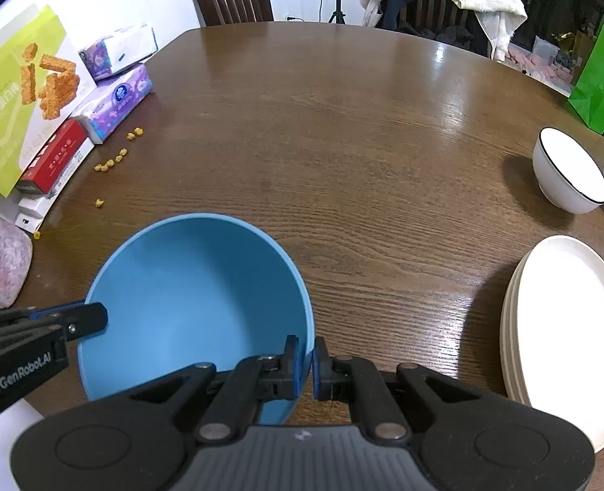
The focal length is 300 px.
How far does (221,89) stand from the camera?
1.264ft

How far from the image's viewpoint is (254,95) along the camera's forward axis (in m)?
0.369

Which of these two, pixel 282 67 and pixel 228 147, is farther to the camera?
pixel 282 67

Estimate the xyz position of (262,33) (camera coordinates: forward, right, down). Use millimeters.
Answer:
(500, -82, -439)

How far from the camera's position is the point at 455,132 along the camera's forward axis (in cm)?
32.4

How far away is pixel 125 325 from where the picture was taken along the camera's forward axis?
16.7 cm

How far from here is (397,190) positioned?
27.7 cm

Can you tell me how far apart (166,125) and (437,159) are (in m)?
0.340

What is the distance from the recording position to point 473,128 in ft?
1.085

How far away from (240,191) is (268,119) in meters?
0.117

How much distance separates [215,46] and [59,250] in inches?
18.53

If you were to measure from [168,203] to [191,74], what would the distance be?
29.0 cm

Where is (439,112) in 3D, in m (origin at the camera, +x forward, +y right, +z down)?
(0.344, 0.183, -0.183)

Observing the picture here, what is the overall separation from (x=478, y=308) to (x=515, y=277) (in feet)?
0.144

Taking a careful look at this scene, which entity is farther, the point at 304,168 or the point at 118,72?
the point at 118,72

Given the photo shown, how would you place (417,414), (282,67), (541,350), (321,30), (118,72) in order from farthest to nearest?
1. (321,30)
2. (282,67)
3. (118,72)
4. (541,350)
5. (417,414)

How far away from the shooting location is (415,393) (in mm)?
69

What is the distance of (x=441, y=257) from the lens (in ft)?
0.790

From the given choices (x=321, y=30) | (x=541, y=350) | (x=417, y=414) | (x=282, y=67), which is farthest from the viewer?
(x=321, y=30)

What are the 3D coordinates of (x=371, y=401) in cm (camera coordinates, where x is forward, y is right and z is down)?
(6.5, 1.7, 3.8)

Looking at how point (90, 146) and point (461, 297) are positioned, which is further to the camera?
point (90, 146)

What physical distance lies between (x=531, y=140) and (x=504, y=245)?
0.760 feet

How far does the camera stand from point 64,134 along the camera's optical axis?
28.7 centimetres
